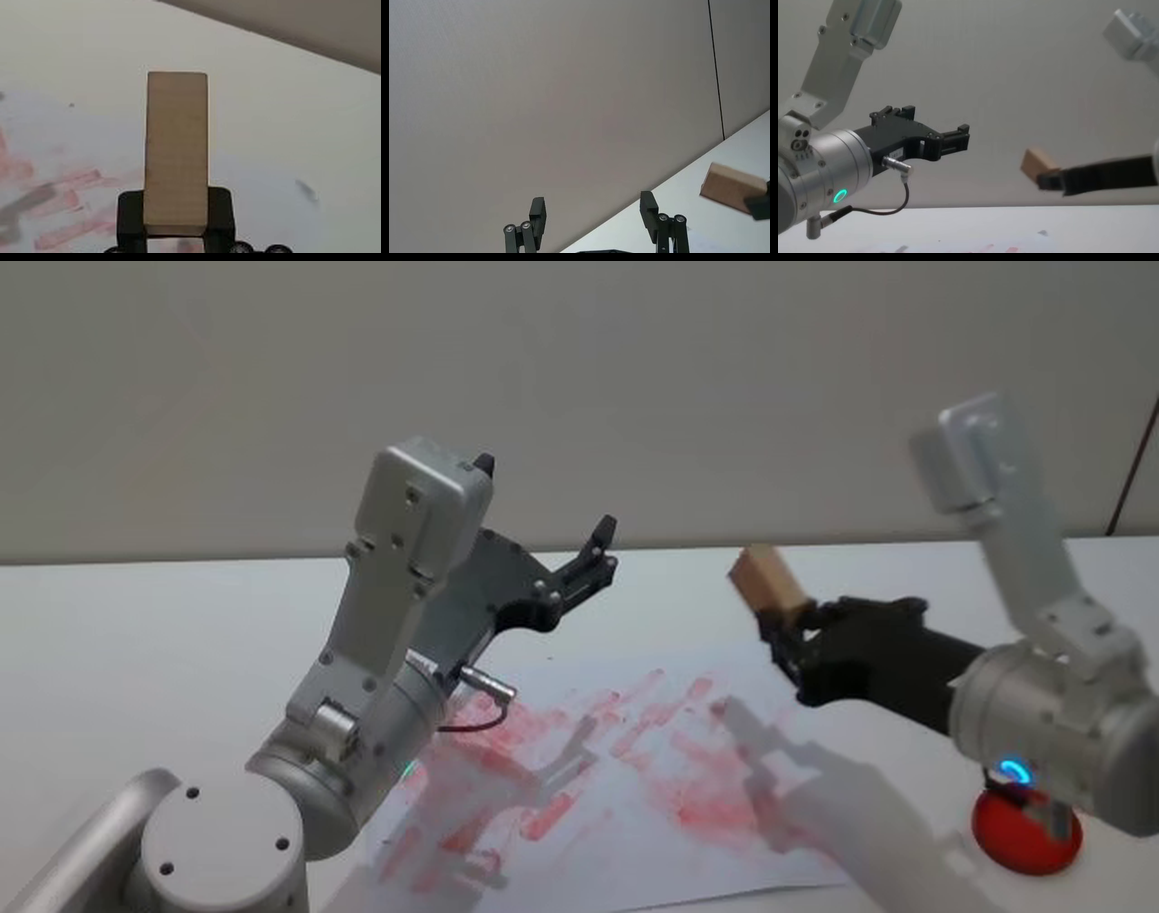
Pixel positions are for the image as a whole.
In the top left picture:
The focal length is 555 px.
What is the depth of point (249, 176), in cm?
31.7
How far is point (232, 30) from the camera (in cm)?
39.5
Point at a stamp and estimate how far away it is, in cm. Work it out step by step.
Location: (177, 148)
Edges: (176, 72), (176, 235)
Span in pixels = 235 − 72 = 163 px
Actual span ≈ 4.8 cm
Depth = focal length × actual span / span in pixels = 555 × 4.8 / 163 = 16.3 cm
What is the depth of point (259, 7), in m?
0.399
